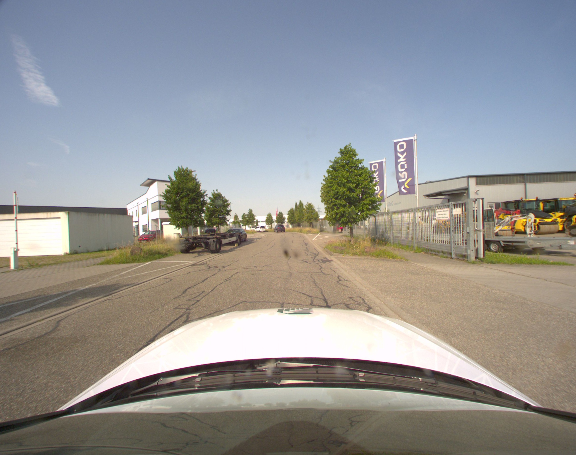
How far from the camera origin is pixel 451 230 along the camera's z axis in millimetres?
8121

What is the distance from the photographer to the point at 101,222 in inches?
696

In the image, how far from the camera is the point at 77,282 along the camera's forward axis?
6.98m

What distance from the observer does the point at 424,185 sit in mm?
43977

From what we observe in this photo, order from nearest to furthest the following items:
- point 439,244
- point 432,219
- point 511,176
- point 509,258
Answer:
1. point 509,258
2. point 439,244
3. point 432,219
4. point 511,176

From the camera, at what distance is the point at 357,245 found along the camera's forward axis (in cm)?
1160

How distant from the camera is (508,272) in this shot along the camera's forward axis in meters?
5.68

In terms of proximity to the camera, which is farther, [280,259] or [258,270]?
[280,259]

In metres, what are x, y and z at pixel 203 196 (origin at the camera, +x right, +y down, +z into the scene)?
(-7.19, -2.40, 17.56)

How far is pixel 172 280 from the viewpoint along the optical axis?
22.7 ft

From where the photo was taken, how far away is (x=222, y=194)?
77.7 feet

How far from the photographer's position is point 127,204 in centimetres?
5957

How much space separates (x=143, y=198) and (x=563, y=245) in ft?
183

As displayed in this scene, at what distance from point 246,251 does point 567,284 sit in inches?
518

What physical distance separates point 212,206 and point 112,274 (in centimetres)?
1536

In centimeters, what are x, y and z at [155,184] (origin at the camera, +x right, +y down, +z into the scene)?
(-2400, -730, 3800)

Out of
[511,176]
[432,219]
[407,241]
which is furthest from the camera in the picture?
[511,176]

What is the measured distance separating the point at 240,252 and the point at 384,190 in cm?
1090

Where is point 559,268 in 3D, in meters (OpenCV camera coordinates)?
(7.25, 1.14, 5.85)

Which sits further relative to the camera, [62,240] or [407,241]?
[62,240]

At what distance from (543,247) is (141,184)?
53174 mm

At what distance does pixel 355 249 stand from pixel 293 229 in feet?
130

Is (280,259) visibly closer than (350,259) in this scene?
No
